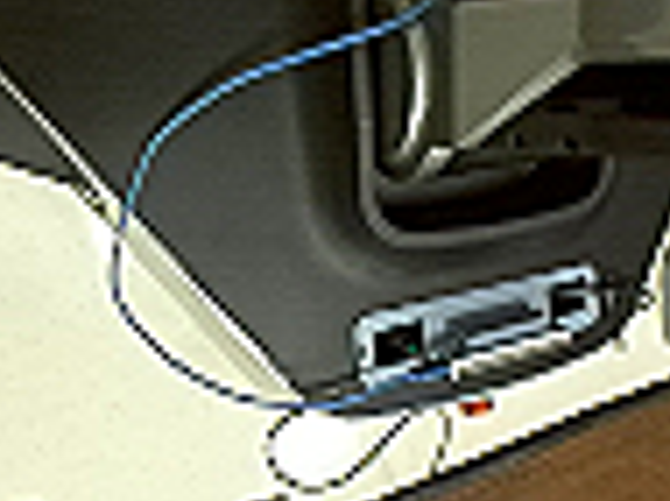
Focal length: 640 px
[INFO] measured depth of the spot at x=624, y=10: 24.8 centimeters
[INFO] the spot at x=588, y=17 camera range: 26.4 centimeters
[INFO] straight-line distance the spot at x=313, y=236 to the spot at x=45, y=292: 39.9 centimeters
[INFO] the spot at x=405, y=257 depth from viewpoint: 44.5 centimeters
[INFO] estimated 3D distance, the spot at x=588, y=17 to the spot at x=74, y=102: 27.6 centimeters
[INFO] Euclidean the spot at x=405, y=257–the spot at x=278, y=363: 11.3 centimeters
